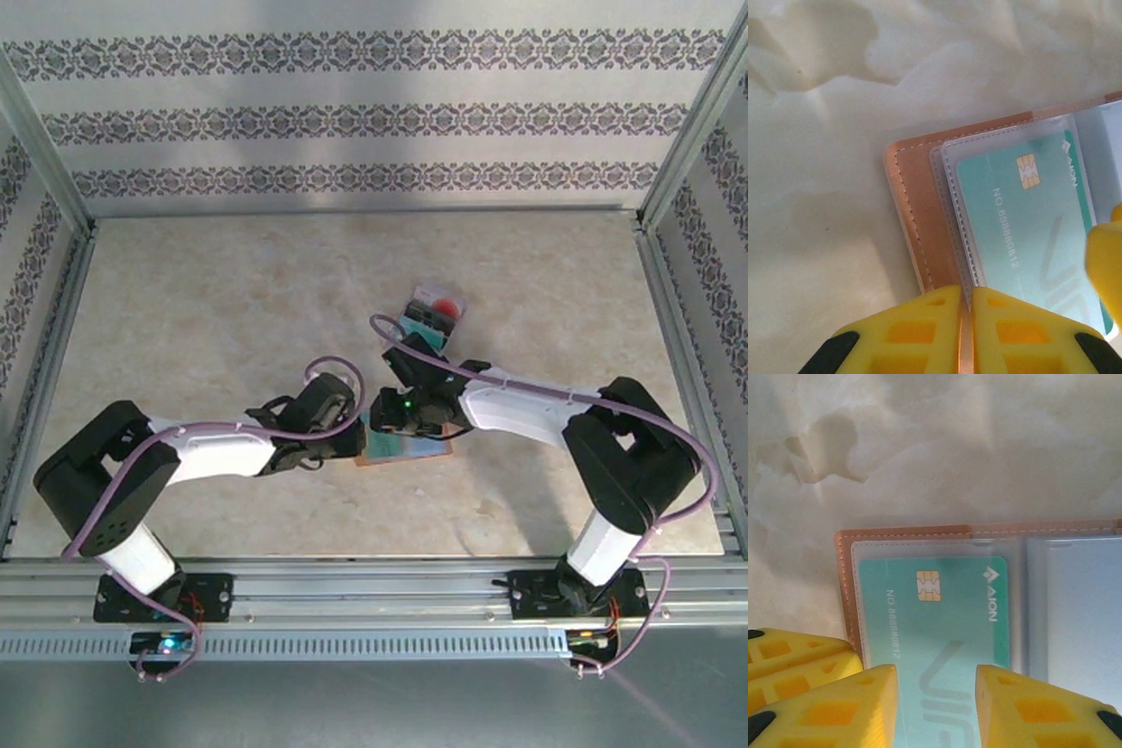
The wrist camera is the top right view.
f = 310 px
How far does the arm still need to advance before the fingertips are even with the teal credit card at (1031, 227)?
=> approx. 2.3 centimetres
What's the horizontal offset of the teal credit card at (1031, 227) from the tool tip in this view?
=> right by 2.3 centimetres
